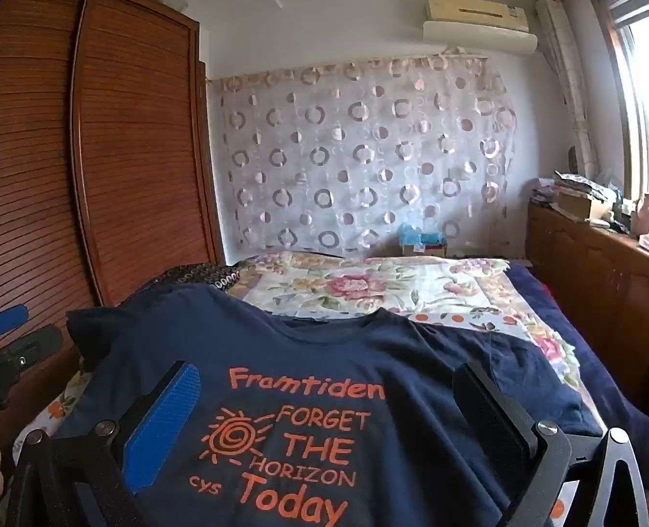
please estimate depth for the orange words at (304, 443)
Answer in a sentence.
The range from the camera to the orange words at (304, 443) is 0.249 m.

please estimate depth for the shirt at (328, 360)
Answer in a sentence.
The range from the camera to the shirt at (328, 360) is 0.372 m.

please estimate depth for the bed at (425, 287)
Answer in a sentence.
The range from the camera to the bed at (425, 287) is 1.175 m.

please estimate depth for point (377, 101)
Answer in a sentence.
The range from the camera to point (377, 101) is 1.854 m.

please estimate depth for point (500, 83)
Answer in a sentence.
The range from the camera to point (500, 83) is 1.596 m.

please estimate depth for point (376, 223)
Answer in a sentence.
The range from the camera to point (376, 223) is 2.127 m.

